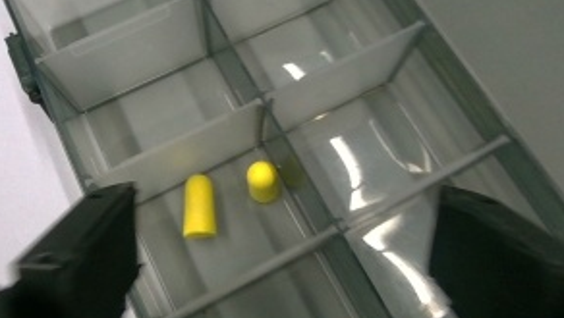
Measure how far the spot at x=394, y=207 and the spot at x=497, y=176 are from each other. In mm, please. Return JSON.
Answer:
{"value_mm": 46}
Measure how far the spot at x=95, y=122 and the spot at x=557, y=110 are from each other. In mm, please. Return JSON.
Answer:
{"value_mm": 198}
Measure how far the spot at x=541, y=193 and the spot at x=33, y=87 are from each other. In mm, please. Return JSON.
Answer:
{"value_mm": 177}
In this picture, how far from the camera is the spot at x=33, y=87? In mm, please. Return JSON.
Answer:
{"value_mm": 147}
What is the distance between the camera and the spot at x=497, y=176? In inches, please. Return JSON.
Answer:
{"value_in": 7.1}
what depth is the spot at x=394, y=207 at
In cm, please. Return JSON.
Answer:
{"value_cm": 16.9}
